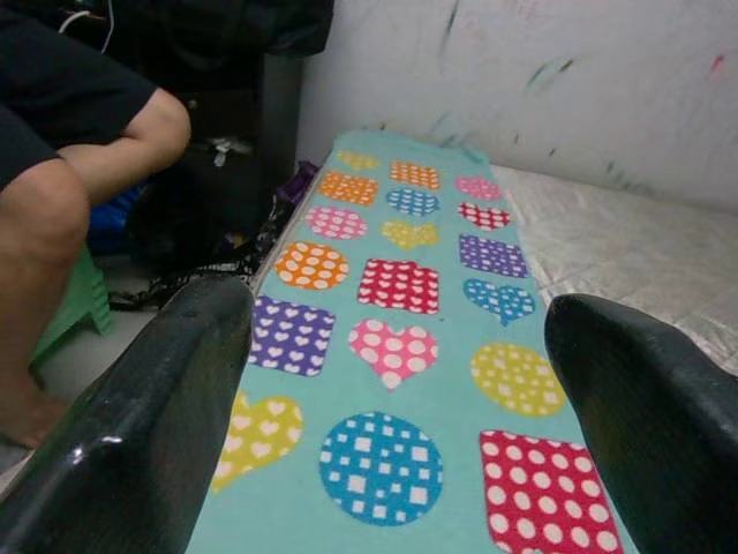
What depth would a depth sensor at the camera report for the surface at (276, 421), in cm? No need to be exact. 51
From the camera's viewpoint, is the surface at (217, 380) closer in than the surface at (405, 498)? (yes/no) Yes
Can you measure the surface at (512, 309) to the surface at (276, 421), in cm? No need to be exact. 44
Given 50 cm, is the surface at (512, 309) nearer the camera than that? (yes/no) No
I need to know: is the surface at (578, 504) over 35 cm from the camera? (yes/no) Yes
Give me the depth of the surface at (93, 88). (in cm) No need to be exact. 80
